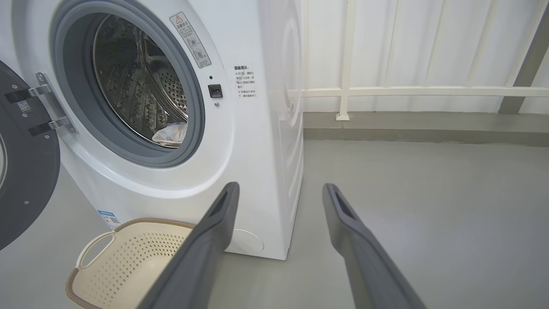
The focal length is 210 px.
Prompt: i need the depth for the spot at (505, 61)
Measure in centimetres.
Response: 87.7 centimeters

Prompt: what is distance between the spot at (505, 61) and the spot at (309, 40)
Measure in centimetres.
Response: 87.4 centimeters

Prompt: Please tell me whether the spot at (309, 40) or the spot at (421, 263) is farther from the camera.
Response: the spot at (309, 40)

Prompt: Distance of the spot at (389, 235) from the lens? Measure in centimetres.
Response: 58.1 centimeters

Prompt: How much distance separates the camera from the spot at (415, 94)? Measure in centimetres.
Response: 100.2 centimeters

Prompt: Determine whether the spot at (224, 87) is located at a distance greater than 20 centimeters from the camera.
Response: yep

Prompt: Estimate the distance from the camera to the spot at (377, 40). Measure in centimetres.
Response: 94.0 centimeters

